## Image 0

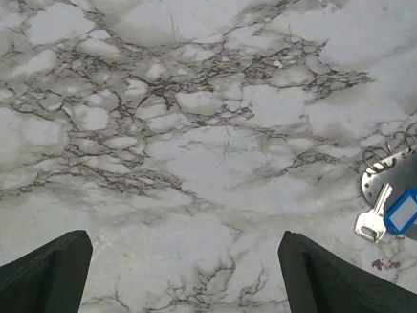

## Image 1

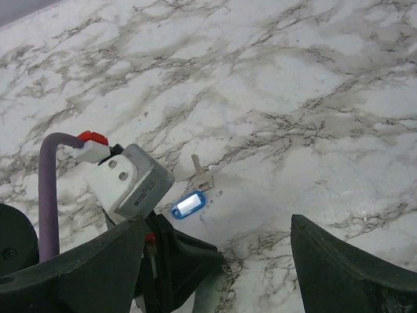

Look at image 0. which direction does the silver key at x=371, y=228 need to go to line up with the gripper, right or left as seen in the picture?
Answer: Left
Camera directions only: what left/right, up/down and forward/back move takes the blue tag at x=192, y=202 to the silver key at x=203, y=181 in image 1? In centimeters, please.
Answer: Right 1.3 cm, then up 2.6 cm, then forward 0.7 cm
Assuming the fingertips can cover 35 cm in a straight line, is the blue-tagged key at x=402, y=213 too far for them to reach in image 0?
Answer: No
